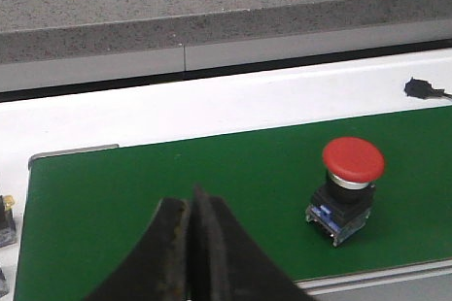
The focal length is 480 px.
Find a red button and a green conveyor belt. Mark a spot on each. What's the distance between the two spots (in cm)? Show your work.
Red button: pixel (350, 157), depth ≈ 31.3 cm
Green conveyor belt: pixel (90, 206), depth ≈ 37.9 cm
Difference in the image plane ≈ 18.9 cm
Depth difference = 37.9 − 31.3 = 6.6 cm
Total distance = √(difference in the image plane² + depth difference²) = √(18.9² + 6.6²) = 20.0 cm
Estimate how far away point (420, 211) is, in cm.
36.4
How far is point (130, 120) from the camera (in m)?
0.550
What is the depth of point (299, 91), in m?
0.581
